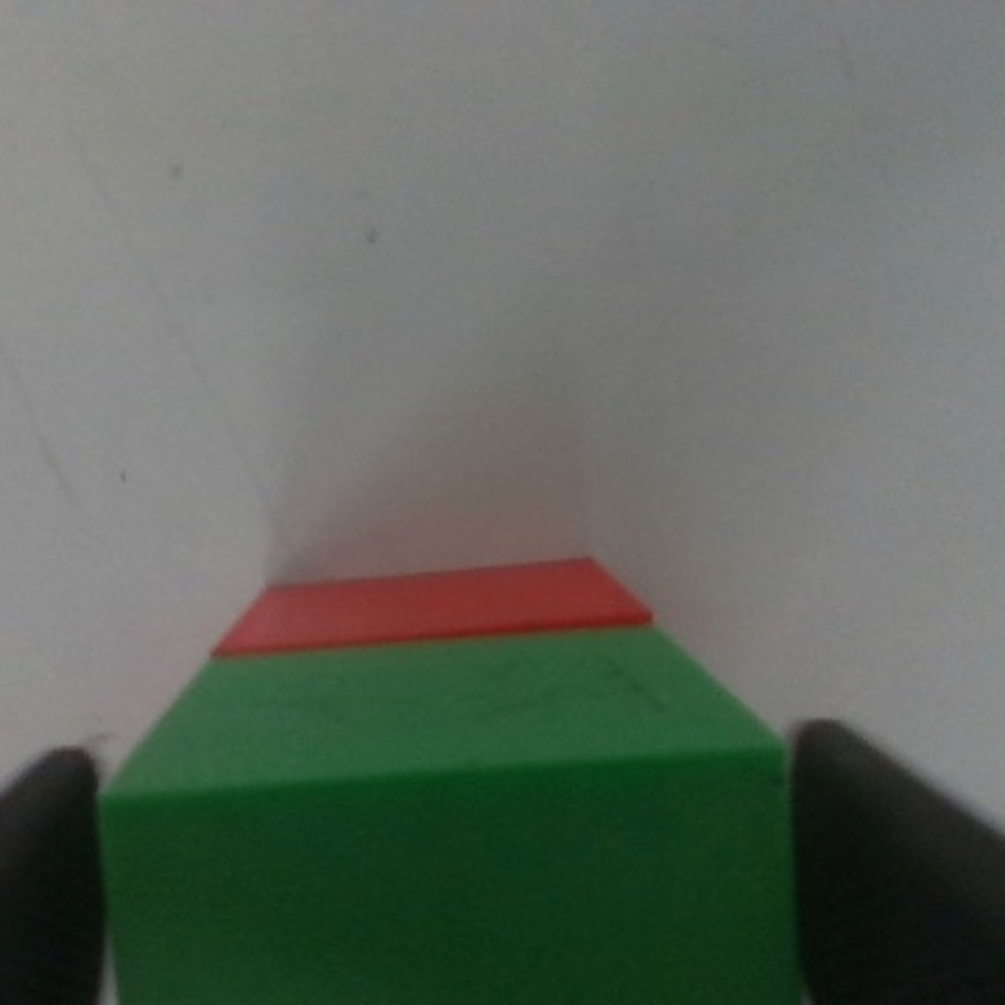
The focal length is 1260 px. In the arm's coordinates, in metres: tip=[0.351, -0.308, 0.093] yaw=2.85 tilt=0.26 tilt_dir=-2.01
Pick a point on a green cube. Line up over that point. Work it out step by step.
Green cube: pixel (450, 822)
Going straight down, the gripper lands at: (448, 832)
Offset right in the image: about -0.001 m
Offset up in the image: about 0.008 m
Image right, in the arm's axes = (cos(yaw), sin(yaw)) = (cos(2.85), sin(2.85)) = (-0.958, 0.287)
Image up, in the arm's axes = (-sin(yaw), cos(yaw)) = (-0.287, -0.958)
Move = offset right * image right + offset up * image up = -0.001 * (-0.958, 0.287) + 0.008 * (-0.287, -0.958) = (-0.001, -0.008) m
Goal = tip + move = (0.351, -0.308) + (-0.001, -0.008) = (0.350, -0.316) m
Length of the move = sqrt((-0.001)^2 + (-0.008)^2) = 0.008 m
Lined up to begin with (within 0.02 m)? 0.008 < 0.02, so yes
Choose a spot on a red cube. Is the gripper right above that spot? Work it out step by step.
Red cube: pixel (431, 604)
Going straight down, the gripper lands at: (448, 832)
Offset right in the image: about 0.002 m
Offset up in the image: about 0.012 m
Image right, in the arm's axes = (cos(yaw), sin(yaw)) = (cos(2.85), sin(2.85)) = (-0.958, 0.287)
Image up, in the arm's axes = (-sin(yaw), cos(yaw)) = (-0.287, -0.958)
Move = offset right * image right + offset up * image up = 0.002 * (-0.958, 0.287) + 0.012 * (-0.287, -0.958) = (-0.005, -0.011) m
Goal = tip + move = (0.351, -0.308) + (-0.005, -0.011) = (0.346, -0.319) m
Length of the move = sqrt((-0.005)^2 + (-0.011)^2) = 0.012 m
Lined up (within 0.02 m)? 0.012 < 0.02, so yes
